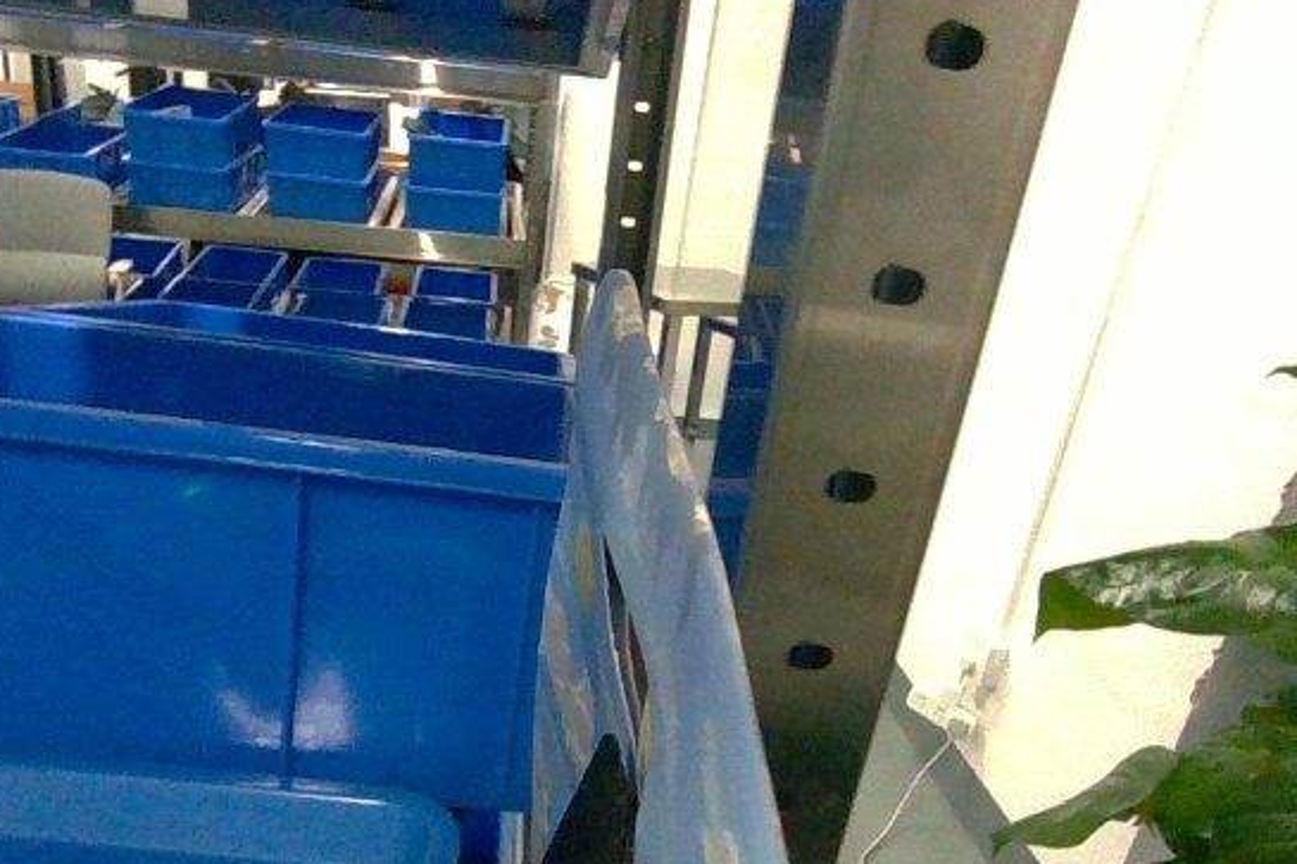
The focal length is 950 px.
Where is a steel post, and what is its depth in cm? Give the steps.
Pixel: (917, 310)
Endpoints: (776, 370), (960, 420)
Apparent size = √((960 − 776)² + (420 − 370)²) = 191 px
True size ≈ 4.7 cm
Distance from the camera = focal length × true size / apparent size = 950 × 4.7 / 191 = 23.4 cm
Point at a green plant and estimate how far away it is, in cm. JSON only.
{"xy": [1179, 858], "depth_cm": 92.1}
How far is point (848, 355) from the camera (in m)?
0.221
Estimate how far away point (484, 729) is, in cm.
42.0
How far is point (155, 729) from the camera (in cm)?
41.6
